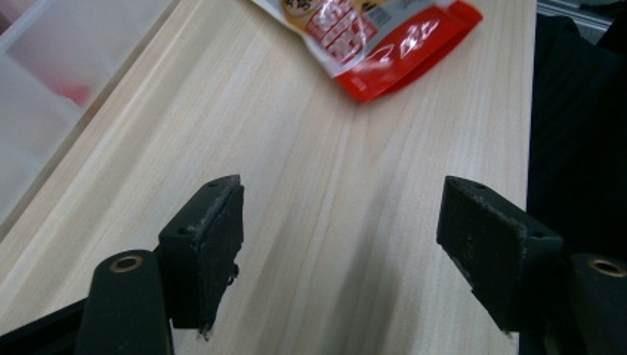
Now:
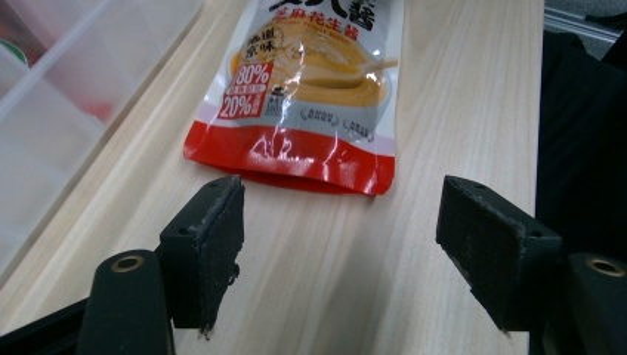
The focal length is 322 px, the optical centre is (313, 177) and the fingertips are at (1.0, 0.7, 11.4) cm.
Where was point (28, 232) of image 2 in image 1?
[2, 220]
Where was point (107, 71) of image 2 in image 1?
[81, 51]
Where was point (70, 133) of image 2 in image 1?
[42, 116]
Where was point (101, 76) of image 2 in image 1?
[75, 56]
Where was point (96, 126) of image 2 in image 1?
[72, 109]
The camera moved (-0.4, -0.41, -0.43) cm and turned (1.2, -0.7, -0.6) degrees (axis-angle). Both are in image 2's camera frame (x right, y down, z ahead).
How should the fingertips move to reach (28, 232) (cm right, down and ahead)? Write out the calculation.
In image 1: (2, 220)
Lens distortion: small
Without the rotation = (2, 220) rotated by (-1.2, 0.7, 0.6) degrees = (8, 223)
Parallax in x = 8 - 28 = -20 px
Pixels from centre = 8 - 313 = -305 px
Depth = (focal length · move right - pixels from centre · move ahead) / parallax = (322 · (-0.4) - (-305) · (-0.43)) / (-20) = (-128.8 - 131.15) / (-20) = -259.95 / (-20) = 13.0 cm
Right of the camera = (x - centre x) · depth / focal length = (28 - 313) · 13.0 / 322 = -11.5 cm
Down from the camera = (y - centre y) · depth / focal length = (232 - 177) · 13.0 / 322 = 2.2 cm
From the fingertips = (right, down, depth) - fingertips = (-11.5, 2.2, 13.0) - (1.0, 0.7, 11.4) = (-12.5, 1.5, 1.6) cm
Between the fingers? no
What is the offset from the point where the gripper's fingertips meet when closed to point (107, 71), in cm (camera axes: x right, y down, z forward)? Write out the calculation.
In image 1: (81, 51)
Lens distortion: small
Without the rotation = (81, 51) rotated by (-1.2, 0.7, 0.6) degrees = (90, 57)
Parallax in x = 90 - 107 = -17 px
Pixels from centre = 90 - 313 = -223 px
Depth = (focal length · move right - pixels from centre · move ahead) / parallax = (322 · (-0.4) - (-223) · (-0.43)) / (-17) = (-128.8 - 95.89) / (-17) = -224.69 / (-17) = 13.2 cm
Right of the camera ≈ -8.6 cm
Down from the camera ≈ -4.4 cm
From the fingertips = (right, down, depth) - fingertips = (-8.6, -4.4, 13.2) - (1.0, 0.7, 11.4) = (-9.6, -5.1, 1.8) cm
Between the fingers? no
